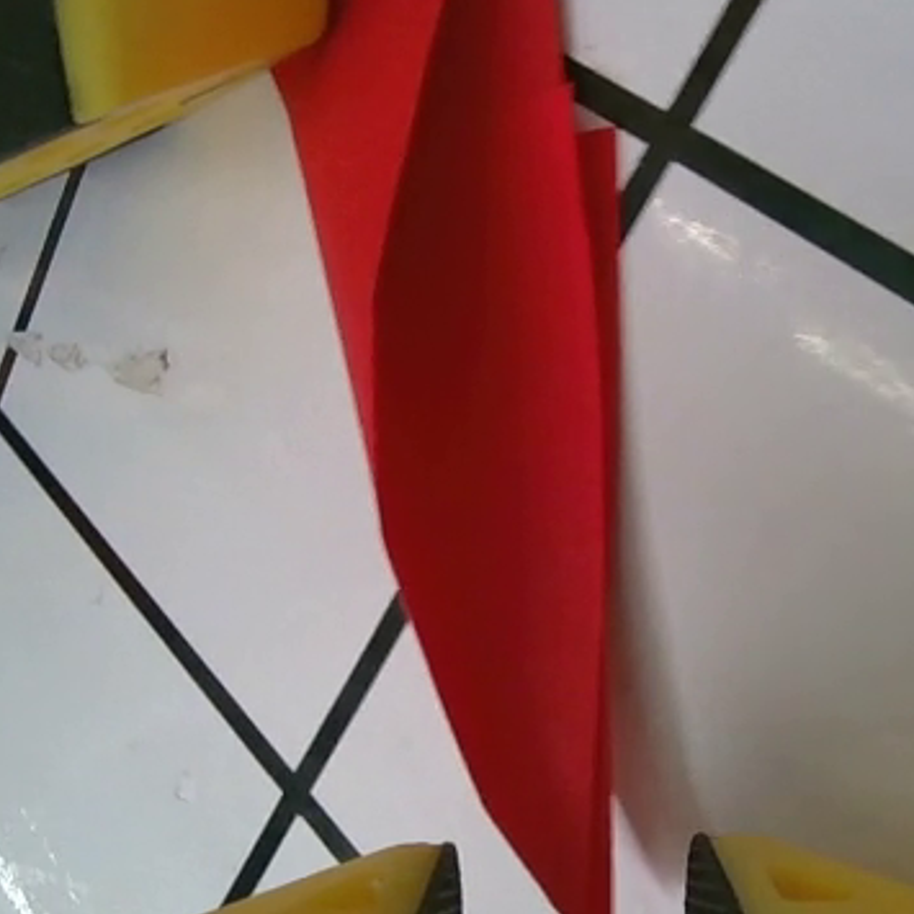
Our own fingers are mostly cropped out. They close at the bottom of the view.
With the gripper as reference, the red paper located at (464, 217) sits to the left.
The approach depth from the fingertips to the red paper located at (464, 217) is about 6cm.
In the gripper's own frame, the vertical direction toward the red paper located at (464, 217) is up.
